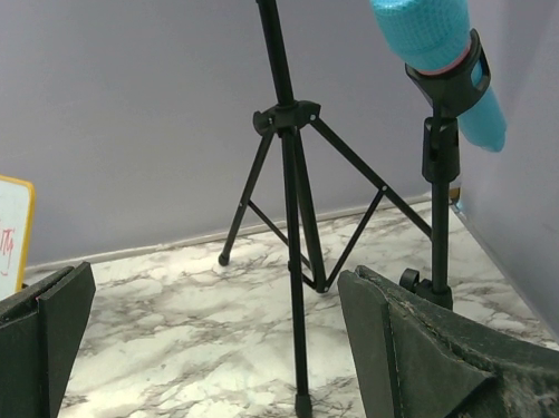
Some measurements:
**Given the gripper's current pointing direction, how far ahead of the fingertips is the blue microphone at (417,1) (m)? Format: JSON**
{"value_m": 0.139}

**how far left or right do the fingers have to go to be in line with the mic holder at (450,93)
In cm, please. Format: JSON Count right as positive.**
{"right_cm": 14.3}

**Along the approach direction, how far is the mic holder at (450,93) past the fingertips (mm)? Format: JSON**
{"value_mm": 155}

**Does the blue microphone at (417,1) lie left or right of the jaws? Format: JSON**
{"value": "right"}

